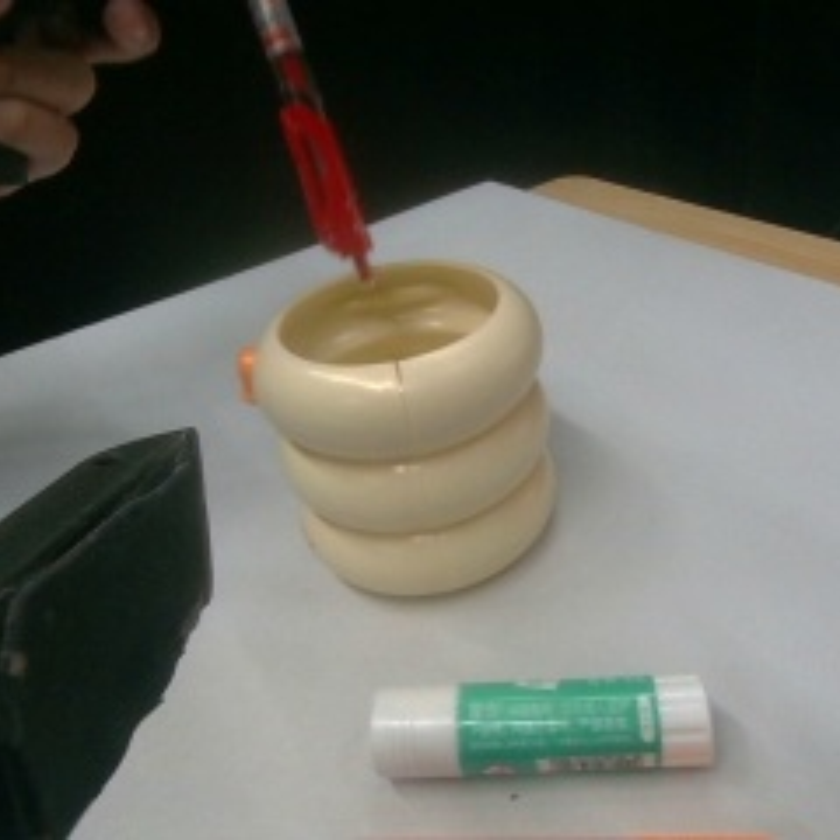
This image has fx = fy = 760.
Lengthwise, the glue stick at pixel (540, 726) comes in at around 9.5 cm.
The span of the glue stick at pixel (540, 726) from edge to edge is 2.5 cm.
